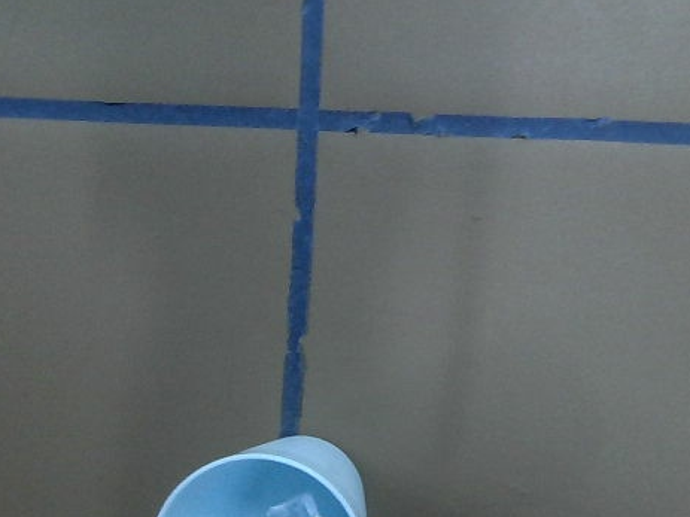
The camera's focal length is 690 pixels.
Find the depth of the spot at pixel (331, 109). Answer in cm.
32.3
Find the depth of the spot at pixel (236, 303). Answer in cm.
32.5
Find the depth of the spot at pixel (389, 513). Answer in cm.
30.9
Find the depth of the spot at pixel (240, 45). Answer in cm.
33.1
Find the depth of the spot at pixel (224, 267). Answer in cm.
32.7
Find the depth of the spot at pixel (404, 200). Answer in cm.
31.6
